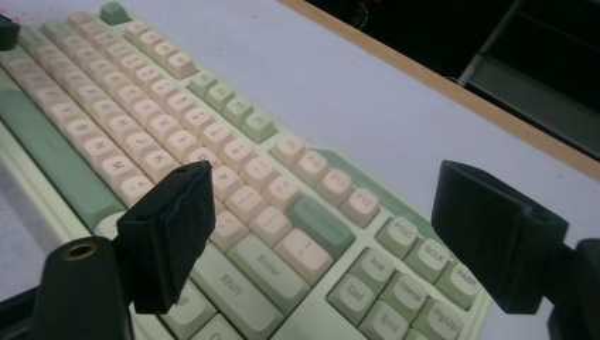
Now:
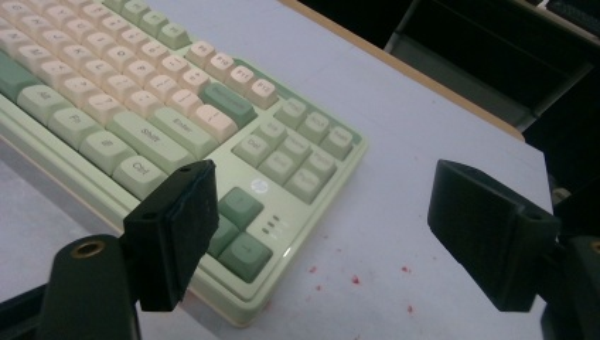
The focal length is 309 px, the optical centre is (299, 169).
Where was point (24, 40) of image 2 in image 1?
[110, 149]
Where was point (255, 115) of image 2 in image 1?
[353, 238]
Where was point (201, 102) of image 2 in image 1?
[290, 226]
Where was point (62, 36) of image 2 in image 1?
[146, 139]
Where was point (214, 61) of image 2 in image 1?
[304, 162]
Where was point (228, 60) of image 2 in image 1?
[320, 160]
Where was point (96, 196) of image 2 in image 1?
out of view
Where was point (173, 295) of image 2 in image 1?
on the gripper
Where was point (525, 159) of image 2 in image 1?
out of view
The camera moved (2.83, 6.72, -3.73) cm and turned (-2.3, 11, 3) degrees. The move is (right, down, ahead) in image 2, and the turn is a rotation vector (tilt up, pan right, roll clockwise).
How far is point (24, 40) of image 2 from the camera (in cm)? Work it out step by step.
Match in image 1: (110, 149)
Lens distortion: small
Without the rotation = (110, 149) rotated by (2.3, -11, -3) degrees = (14, 146)
Disparity in y = 146 - 40 = 106 px
Pixels from centre = 146 - 169 = -23 px
Depth = (focal length × move down - pixels from centre × move ahead) / disparity = (309 × 6.72 - (-23) × (-3.73)) / 106 = (2076.48 - 85.79) / 106 = 1990.69 / 106 = 18.8 cm
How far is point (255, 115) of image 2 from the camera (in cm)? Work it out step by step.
Match in image 1: (353, 238)
Lens distortion: small
Without the rotation = (353, 238) rotated by (2.3, -11, -3) degrees = (296, 223)
Disparity in y = 223 - 115 = 108 px
Pixels from centre = 223 - 169 = 54 px
Depth = (focal length × move down - pixels from centre × move ahead) / disparity = (309 × 6.72 - 54 × (-3.73)) / 108 = (2076.48 - (-201.42)) / 108 = 2277.9 / 108 = 21.1 cm
